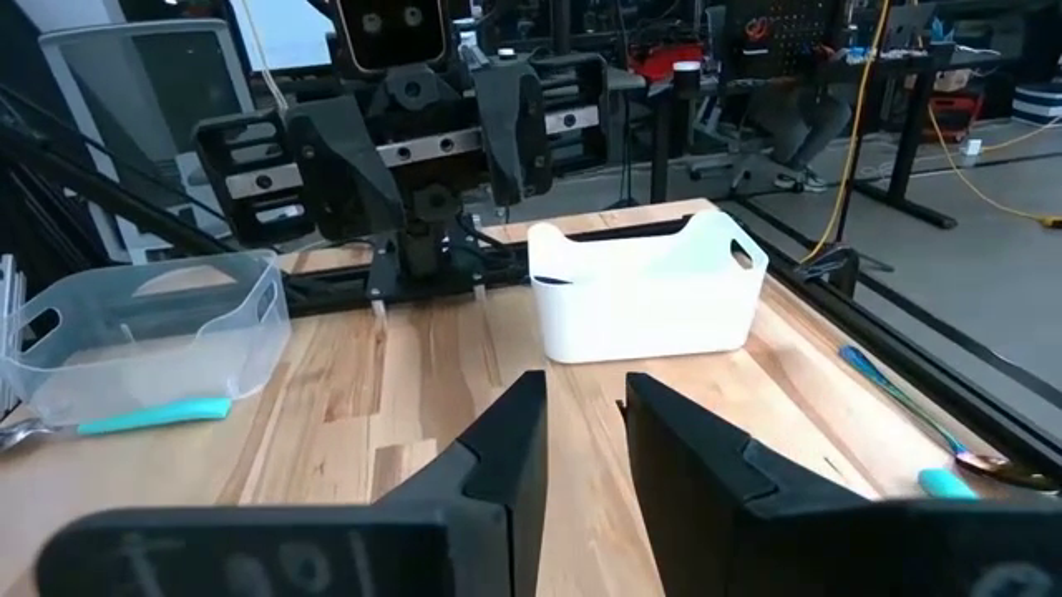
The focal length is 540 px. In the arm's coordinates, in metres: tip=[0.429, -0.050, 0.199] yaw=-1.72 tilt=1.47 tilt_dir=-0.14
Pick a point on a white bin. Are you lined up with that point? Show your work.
White bin: at (646, 291)
Where the gripper would land if lowered straight down: below the image
Gap right in the image ≈ 0.064 m
Gap up in the image ≈ 0.294 m
Image right, in the arm's axes = (cos(yaw), sin(yaw)) = (cos(-1.72), sin(-1.72)) = (-0.149, -0.989)
Image up, in the arm's axes = (-sin(yaw), cos(yaw)) = (0.989, -0.149)
Move = gap right × image right + gap up × image up = 0.064 × (-0.149, -0.989) + 0.294 × (0.989, -0.149) = (0.281, -0.107) m
Goal = tip + move = (0.429, -0.050) + (0.281, -0.107) = (0.710, -0.157) m
Length of the move = √(0.281² + (-0.107)²) = 0.301 m
Lined up (within 0.02 m)? 0.301 ≥ 0.02, so no
